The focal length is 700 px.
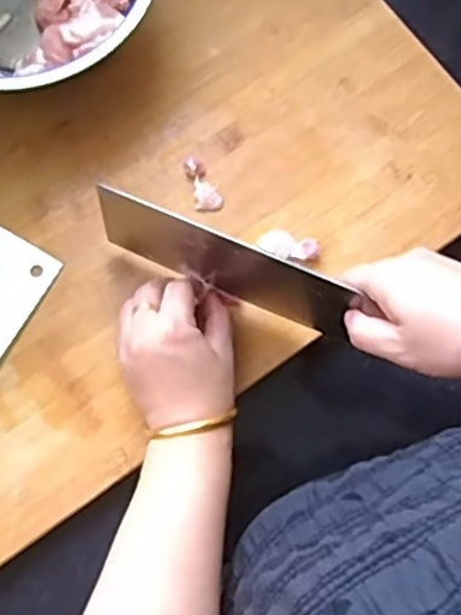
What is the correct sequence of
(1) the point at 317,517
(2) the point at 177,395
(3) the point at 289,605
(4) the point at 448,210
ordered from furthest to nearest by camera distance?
(4) the point at 448,210, (2) the point at 177,395, (1) the point at 317,517, (3) the point at 289,605

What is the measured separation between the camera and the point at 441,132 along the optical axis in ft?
1.729

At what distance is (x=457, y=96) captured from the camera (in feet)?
1.742

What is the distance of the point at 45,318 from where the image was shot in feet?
1.591

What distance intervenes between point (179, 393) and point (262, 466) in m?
0.297

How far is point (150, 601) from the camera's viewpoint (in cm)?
34.0

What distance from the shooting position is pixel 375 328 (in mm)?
394

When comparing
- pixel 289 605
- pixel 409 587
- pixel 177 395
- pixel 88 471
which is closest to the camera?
pixel 409 587

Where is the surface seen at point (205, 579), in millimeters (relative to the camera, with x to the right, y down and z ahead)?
(-13, 138, 361)

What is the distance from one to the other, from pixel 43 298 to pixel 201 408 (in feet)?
0.487

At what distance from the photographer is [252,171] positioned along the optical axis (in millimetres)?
510

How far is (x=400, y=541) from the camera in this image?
0.751 ft

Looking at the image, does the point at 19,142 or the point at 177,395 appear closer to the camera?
the point at 177,395

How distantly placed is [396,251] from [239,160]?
0.130 metres

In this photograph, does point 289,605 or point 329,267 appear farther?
point 329,267

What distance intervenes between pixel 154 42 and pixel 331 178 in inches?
6.72

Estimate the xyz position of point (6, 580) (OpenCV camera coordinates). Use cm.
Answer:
(-14.8, 18.0, 45.6)

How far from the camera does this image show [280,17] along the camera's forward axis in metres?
0.544

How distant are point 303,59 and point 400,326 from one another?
25.6cm

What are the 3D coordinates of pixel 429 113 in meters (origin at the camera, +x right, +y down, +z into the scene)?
(0.145, -0.143, 0.527)

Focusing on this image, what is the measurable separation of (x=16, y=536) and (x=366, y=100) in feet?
1.297

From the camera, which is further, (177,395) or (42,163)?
(42,163)

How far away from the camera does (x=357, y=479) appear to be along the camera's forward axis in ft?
1.179
